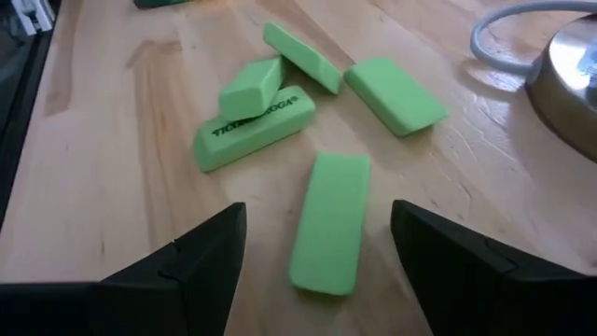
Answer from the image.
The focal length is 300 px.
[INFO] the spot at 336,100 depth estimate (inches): 6
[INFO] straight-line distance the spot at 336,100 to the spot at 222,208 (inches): 3
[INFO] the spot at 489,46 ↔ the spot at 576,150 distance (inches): 3
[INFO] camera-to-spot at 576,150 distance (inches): 5
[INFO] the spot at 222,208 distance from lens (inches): 5
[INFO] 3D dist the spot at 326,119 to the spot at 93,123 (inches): 5
